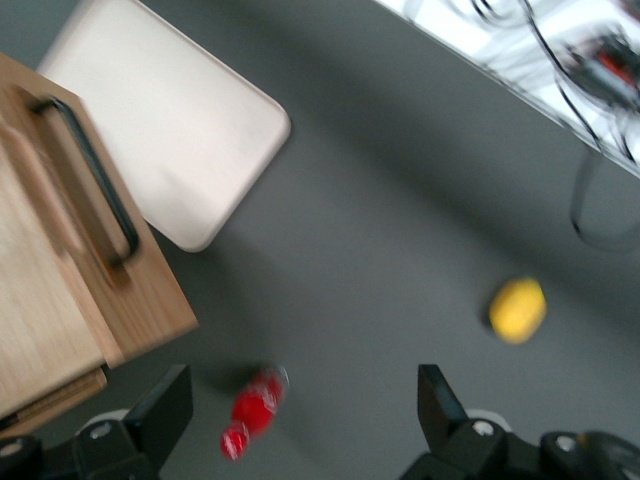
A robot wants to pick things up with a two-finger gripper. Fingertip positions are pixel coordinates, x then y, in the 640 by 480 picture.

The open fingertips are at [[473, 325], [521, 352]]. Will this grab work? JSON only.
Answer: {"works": false, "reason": "slips"}

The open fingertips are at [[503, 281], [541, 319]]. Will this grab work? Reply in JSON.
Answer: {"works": true}

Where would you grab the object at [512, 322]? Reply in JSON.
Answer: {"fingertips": [[484, 314], [544, 299]]}

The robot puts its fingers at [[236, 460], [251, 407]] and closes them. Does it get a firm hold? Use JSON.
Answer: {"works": true}

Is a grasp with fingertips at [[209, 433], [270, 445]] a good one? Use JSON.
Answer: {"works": true}

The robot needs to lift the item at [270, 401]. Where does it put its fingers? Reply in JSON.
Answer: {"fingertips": [[215, 426], [266, 431]]}

